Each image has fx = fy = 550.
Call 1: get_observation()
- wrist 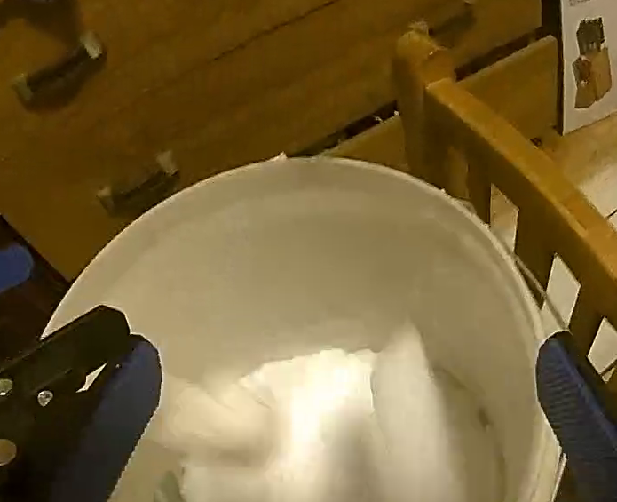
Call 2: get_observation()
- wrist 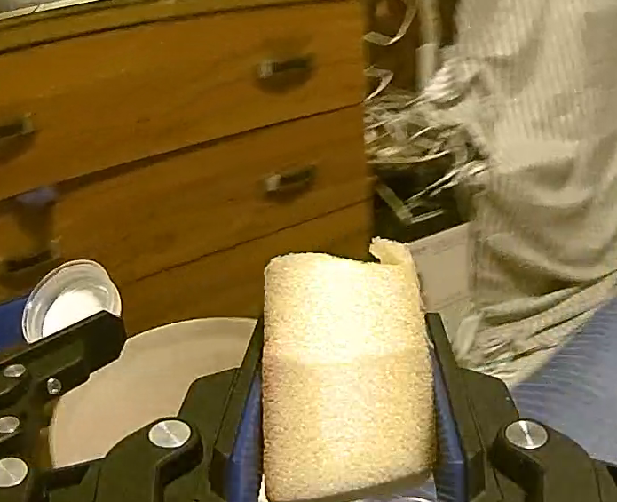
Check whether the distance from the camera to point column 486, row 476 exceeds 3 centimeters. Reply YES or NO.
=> YES
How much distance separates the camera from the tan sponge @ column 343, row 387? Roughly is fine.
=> It's about 9 centimeters away.
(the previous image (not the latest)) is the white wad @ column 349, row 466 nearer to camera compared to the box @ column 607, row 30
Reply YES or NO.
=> YES
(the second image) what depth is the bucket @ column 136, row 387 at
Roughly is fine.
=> 45 centimeters or so.
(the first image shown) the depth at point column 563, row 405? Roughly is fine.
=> About 10 centimeters from the camera.
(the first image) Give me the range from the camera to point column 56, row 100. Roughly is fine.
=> Around 48 centimeters.
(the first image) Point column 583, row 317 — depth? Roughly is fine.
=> Close to 22 centimeters.
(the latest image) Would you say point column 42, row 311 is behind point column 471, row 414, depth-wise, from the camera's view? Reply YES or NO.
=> YES
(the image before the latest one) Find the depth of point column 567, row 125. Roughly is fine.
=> Estimated at 80 centimeters.
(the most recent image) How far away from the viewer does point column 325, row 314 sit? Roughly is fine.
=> It's 10 centimeters away.
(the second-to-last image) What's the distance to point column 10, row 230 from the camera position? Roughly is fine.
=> Around 61 centimeters.
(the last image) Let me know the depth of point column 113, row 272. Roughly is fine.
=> Roughly 72 centimeters from the viewpoint.
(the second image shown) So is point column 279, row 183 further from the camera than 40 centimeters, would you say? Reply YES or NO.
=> YES
